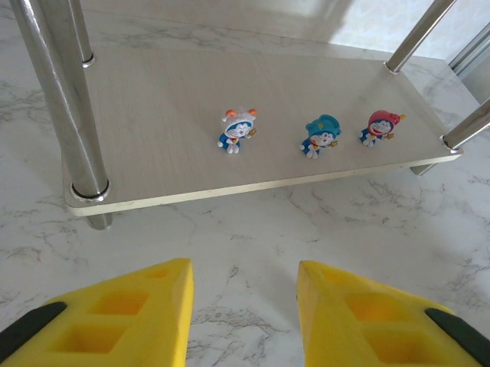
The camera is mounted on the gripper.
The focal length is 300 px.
The red plastic figurine near (379, 128) and the blue plastic figurine near (321, 136) differ in distance from the gripper's fingertips, and the farther object is the red plastic figurine.
Left/right direction to push the whitish-blue plastic figurine near (238, 131) to the red plastic figurine near (379, 128): right.
